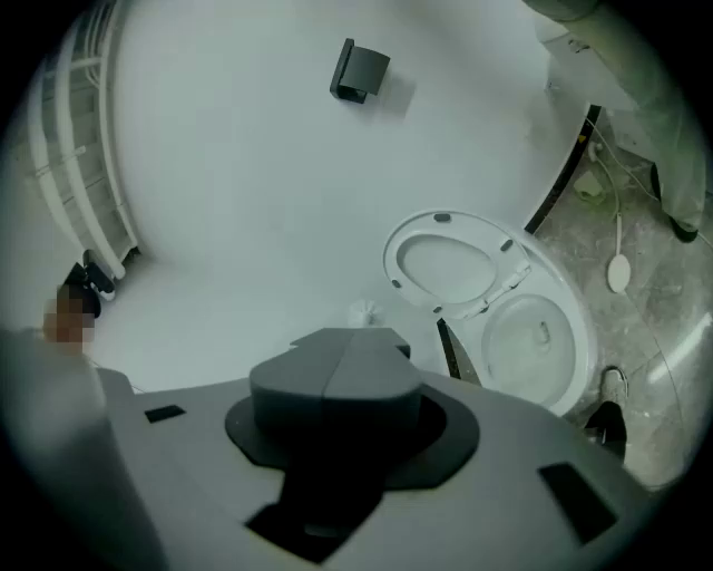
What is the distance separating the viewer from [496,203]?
564 millimetres

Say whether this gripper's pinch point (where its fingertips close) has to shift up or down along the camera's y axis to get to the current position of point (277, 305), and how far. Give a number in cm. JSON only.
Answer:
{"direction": "down", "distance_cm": 5.7}

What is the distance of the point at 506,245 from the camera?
0.343m

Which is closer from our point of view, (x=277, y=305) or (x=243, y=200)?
(x=243, y=200)

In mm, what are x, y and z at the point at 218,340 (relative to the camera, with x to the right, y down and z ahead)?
(-792, 324, 783)

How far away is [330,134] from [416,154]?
31.9 centimetres

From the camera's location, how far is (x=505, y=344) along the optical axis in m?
0.492

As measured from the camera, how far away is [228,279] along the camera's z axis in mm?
774

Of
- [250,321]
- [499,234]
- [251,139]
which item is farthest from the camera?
[250,321]

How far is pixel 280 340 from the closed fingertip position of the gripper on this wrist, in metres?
0.866

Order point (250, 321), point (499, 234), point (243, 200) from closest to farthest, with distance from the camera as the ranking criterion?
1. point (499, 234)
2. point (243, 200)
3. point (250, 321)

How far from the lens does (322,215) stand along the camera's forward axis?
0.731m

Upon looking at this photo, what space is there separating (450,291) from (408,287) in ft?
0.483

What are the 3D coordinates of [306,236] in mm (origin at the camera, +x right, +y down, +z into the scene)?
(-249, -233, 802)

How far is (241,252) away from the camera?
2.517ft

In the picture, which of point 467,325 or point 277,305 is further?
point 277,305

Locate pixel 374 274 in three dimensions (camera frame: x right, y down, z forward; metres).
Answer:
(0.097, -0.051, 0.924)

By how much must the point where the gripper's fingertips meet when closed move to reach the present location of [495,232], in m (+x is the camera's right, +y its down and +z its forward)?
(0.345, -0.180, 0.231)

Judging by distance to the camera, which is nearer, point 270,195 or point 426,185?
point 426,185

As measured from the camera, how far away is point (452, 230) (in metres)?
0.380

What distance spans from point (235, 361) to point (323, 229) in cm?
87.6

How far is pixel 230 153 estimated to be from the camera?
51.9 centimetres

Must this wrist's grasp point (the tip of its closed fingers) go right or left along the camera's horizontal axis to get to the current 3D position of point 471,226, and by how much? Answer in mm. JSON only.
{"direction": "right", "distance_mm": 286}

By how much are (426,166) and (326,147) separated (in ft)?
1.242

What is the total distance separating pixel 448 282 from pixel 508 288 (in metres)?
0.196

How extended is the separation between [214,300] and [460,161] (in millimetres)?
1330

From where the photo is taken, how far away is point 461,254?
0.445 meters
